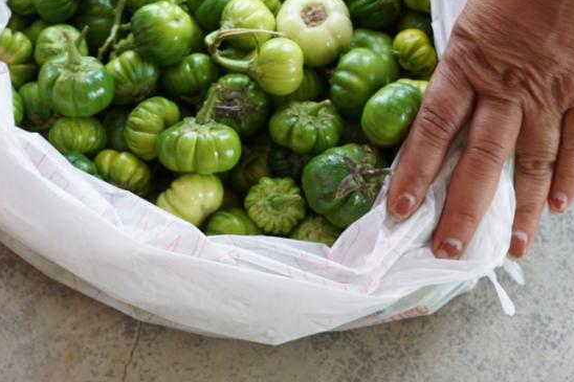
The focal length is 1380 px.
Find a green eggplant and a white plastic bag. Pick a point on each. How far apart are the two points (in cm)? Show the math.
Green eggplant: pixel (262, 61), depth ≈ 71.2 cm
White plastic bag: pixel (116, 218), depth ≈ 68.2 cm
Gap across the image ≈ 10.7 cm
Depth gap = 71.2 − 68.2 = 3.0 cm
Distance = √(gap across the image² + depth gap²) = √(10.7² + 3.0²) = 11.1 cm
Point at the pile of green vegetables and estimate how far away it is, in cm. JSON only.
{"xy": [224, 52], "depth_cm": 73.7}
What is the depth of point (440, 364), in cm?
74.5
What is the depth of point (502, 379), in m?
0.742
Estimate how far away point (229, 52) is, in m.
0.736
